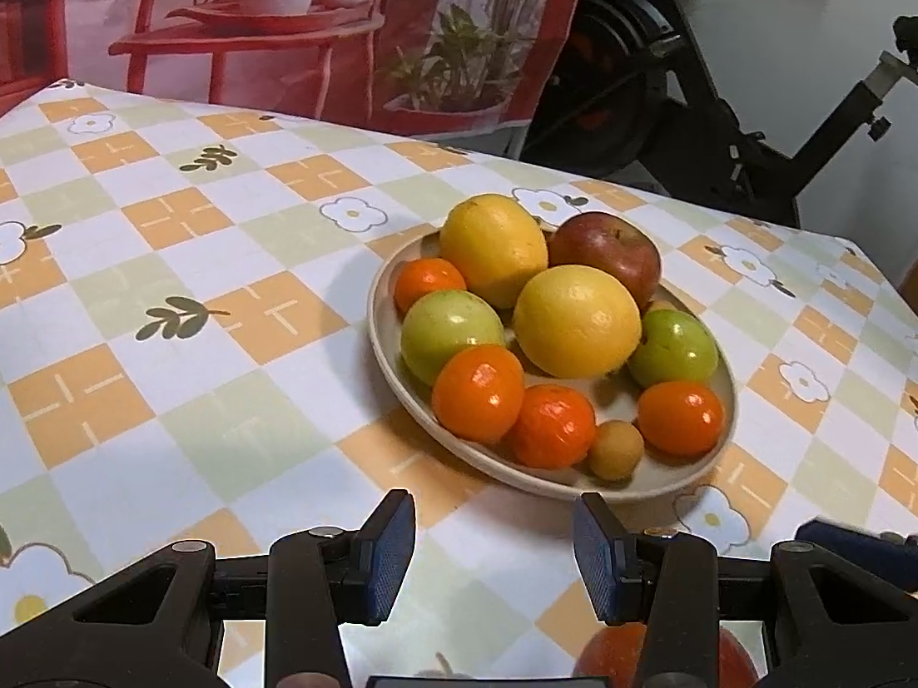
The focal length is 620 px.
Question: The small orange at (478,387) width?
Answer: roughly 35 millimetres

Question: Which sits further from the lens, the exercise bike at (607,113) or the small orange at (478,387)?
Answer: The exercise bike, I'd say.

